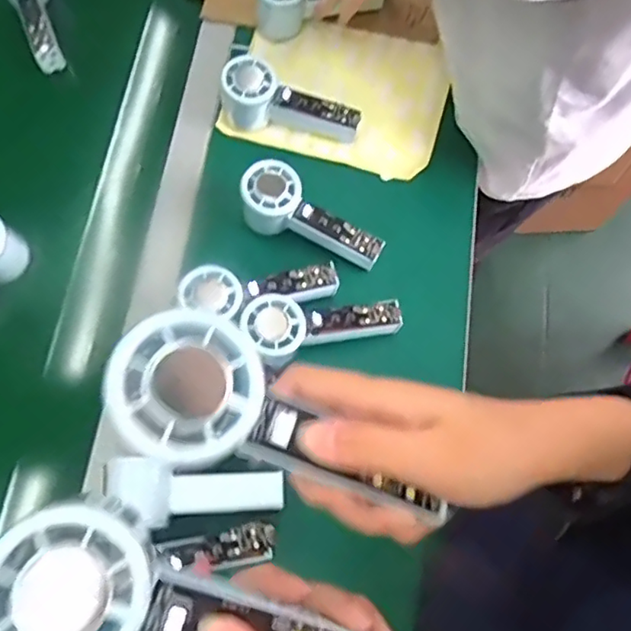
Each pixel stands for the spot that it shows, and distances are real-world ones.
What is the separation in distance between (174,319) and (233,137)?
1.486 feet

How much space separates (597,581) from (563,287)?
1.174m

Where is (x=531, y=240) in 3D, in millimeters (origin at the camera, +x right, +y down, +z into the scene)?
(499, -173, 1361)

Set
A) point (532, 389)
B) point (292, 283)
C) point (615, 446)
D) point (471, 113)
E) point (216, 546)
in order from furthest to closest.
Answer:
point (532, 389), point (471, 113), point (292, 283), point (216, 546), point (615, 446)

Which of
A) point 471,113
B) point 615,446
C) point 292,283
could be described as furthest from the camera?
point 471,113

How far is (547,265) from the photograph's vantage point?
135.5 centimetres

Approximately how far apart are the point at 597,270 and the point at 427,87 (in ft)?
2.990

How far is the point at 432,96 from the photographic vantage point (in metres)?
0.634

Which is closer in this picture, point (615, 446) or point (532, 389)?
point (615, 446)

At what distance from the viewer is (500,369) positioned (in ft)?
4.560

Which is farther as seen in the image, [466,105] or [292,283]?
[466,105]

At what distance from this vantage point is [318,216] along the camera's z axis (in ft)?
1.868

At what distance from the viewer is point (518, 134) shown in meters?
0.579

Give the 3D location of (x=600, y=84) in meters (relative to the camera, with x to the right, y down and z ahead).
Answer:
(0.245, -0.198, 0.506)

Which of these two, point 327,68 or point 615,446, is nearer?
point 615,446

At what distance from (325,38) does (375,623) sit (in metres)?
0.610

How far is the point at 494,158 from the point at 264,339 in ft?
1.051

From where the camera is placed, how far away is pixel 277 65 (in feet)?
2.197

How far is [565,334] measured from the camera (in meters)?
1.369

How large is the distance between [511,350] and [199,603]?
127.2 cm

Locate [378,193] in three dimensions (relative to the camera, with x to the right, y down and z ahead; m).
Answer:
(0.067, -0.129, 0.627)

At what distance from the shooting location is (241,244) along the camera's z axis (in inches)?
24.62

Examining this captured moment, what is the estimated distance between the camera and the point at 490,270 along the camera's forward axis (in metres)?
1.376
